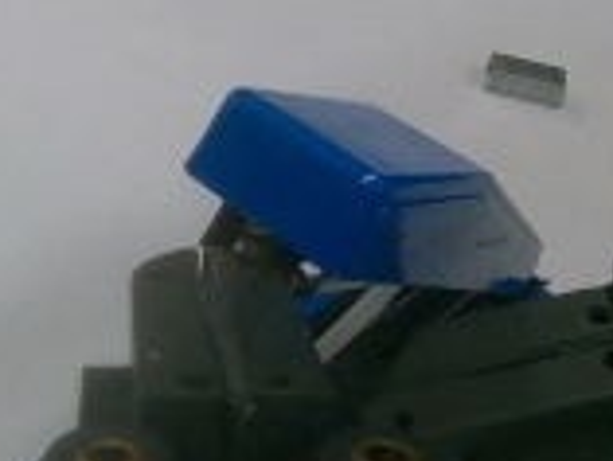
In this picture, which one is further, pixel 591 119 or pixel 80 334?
pixel 591 119

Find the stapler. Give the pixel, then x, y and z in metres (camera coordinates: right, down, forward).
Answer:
[361, 189], at (0.006, -0.005, 0.101)

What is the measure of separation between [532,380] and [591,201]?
0.170m

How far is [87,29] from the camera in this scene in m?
0.279

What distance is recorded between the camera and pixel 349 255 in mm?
103

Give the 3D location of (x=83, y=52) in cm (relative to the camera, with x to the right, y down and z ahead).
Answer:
(-7.2, -5.8, 26.9)

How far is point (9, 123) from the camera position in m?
0.236

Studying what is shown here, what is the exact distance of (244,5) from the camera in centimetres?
30.9

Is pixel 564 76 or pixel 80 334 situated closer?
pixel 80 334

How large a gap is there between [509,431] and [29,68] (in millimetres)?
201

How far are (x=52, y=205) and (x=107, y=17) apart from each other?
97mm

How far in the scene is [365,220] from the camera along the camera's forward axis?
10.1 cm

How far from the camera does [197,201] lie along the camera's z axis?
23.0cm

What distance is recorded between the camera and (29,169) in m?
0.223

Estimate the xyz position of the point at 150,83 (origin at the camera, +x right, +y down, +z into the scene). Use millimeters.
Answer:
(-49, -46, 263)

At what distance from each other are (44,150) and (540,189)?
0.469ft

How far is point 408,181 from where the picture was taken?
0.105 meters
